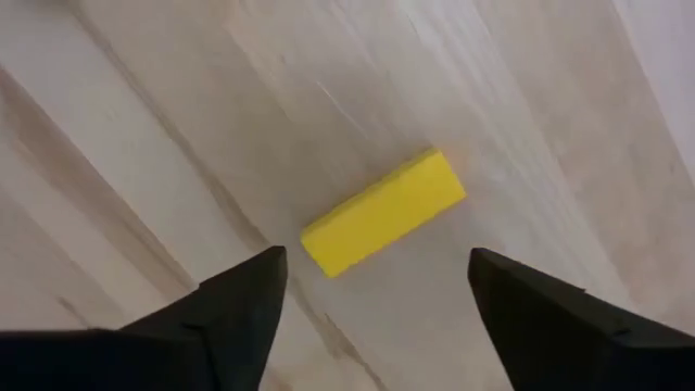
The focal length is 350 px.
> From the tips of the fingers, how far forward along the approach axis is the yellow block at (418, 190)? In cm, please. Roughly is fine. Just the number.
4
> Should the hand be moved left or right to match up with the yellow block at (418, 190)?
right
